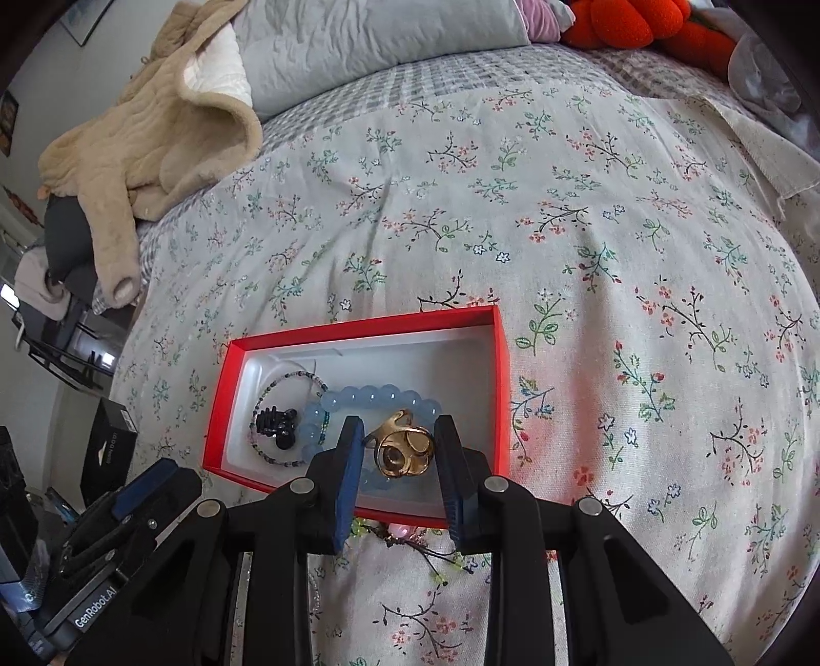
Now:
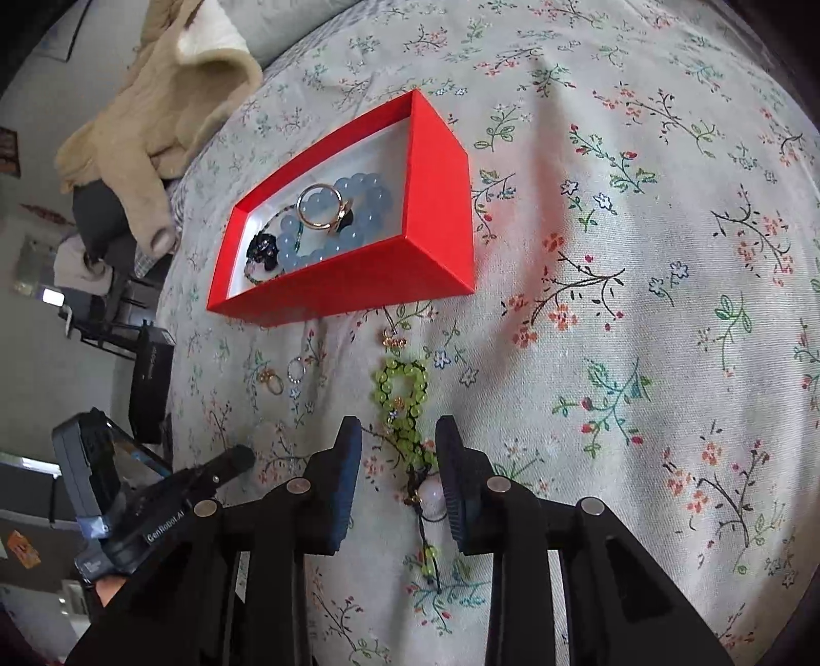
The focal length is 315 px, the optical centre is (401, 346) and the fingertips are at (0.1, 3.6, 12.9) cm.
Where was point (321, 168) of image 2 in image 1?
[348, 345]
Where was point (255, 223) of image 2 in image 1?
[254, 368]
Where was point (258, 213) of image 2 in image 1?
[259, 358]
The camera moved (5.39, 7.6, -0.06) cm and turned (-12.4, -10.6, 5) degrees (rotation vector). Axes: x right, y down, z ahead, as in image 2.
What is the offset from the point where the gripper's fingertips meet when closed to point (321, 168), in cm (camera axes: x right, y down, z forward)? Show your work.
Match in image 1: (348, 345)
Lens distortion: too large to triangulate
Depth by eye ≈ 17.3 cm
Right of the camera ≈ -5.1 cm
Down from the camera ≈ -11.3 cm
Offset = (right, down, depth) − fingertips = (-5.1, -11.3, 17.3) − (0.1, 3.6, 12.9) = (-5.2, -14.9, 4.4) cm
Between the fingers? no
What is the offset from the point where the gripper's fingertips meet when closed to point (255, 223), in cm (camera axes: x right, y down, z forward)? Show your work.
Match in image 1: (254, 368)
Lens distortion: too large to triangulate
Depth by eye ≈ 22.1 cm
Right of the camera ≈ -11.7 cm
Down from the camera ≈ -9.9 cm
Offset = (right, down, depth) − fingertips = (-11.7, -9.9, 22.1) − (0.1, 3.6, 12.9) = (-11.8, -13.5, 9.2) cm
Between the fingers? no
